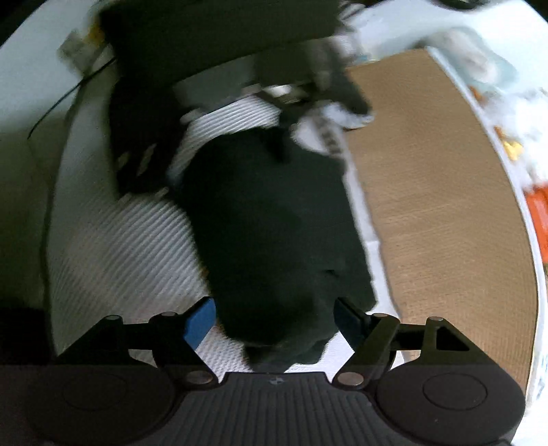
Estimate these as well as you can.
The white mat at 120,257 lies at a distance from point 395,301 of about 56.2 centimetres.
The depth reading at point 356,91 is 56.9 centimetres.
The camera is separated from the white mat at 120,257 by 18.0 centimetres.
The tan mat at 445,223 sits 51.8 centimetres from the camera.
